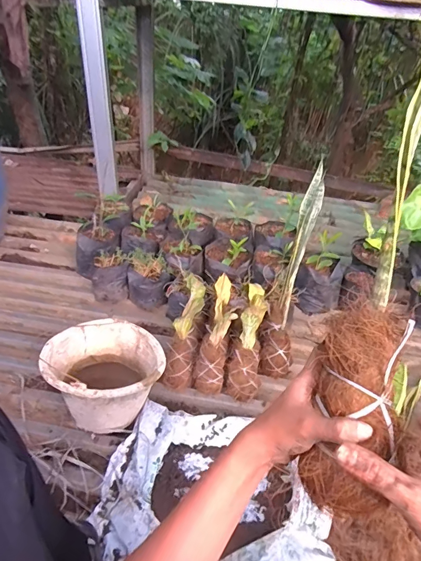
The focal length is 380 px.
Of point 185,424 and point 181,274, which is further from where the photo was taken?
point 181,274

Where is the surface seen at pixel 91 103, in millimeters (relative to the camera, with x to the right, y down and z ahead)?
(-407, -607, 1307)

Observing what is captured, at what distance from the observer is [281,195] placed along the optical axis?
1833 millimetres

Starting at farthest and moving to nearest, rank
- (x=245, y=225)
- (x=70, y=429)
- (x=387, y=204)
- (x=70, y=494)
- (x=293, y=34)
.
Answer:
(x=293, y=34) → (x=387, y=204) → (x=245, y=225) → (x=70, y=429) → (x=70, y=494)

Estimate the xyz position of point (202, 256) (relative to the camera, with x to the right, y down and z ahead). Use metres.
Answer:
(-0.024, -0.077, 1.204)

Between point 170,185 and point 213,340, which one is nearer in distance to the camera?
point 213,340

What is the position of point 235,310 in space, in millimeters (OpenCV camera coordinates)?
(64, 76, 973)

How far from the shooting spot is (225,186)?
6.235 feet

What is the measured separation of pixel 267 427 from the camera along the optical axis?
0.368 m

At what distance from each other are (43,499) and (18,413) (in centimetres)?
49.8

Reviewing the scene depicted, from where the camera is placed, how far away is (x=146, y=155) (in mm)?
1914

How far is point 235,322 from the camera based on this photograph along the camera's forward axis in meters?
1.041

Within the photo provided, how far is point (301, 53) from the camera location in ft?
8.113

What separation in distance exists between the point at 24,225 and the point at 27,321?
53.9 centimetres

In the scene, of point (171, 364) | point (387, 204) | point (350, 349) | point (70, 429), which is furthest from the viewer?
point (387, 204)

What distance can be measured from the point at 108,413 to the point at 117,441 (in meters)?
0.086

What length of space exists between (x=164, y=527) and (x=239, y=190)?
1.675m

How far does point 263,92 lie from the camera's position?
2.599 meters

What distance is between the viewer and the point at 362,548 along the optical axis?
0.668 m

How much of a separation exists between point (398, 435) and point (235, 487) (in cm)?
15.8

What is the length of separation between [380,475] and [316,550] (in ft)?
1.620

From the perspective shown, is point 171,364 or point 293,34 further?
point 293,34

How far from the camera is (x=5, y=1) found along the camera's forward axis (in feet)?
3.672
